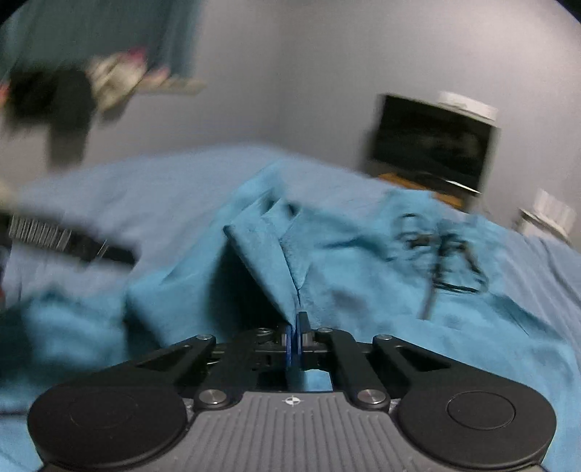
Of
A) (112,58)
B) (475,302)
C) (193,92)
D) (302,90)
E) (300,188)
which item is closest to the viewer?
(475,302)

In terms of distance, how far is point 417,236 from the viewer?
0.441 m

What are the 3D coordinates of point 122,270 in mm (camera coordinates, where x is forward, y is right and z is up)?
(301, -223, -22)

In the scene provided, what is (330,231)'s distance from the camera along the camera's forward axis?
0.429 meters

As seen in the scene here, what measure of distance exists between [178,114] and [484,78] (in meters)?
2.119

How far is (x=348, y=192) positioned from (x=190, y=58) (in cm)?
169.4

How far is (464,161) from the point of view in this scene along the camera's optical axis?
1.307 metres

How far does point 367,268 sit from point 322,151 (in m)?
1.836

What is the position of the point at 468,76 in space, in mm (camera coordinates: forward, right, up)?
(1203, 1143, 1157)

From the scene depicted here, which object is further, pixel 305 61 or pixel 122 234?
pixel 305 61

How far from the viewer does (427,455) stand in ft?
0.118

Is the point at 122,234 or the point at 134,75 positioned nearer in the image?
the point at 122,234

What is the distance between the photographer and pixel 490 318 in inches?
12.77

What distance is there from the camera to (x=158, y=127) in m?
1.553

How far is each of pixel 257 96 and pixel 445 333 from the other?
7.719ft

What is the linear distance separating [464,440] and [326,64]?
7.612 ft

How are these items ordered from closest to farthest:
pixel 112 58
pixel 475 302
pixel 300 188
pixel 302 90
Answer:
1. pixel 475 302
2. pixel 300 188
3. pixel 112 58
4. pixel 302 90

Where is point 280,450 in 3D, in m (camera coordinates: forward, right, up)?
(0.041, -0.002, -0.037)

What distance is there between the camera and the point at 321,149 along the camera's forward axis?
2028mm

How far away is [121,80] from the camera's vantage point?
1097mm

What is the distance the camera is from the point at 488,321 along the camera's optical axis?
0.319m

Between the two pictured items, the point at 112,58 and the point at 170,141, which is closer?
the point at 112,58

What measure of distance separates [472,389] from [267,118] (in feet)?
8.330
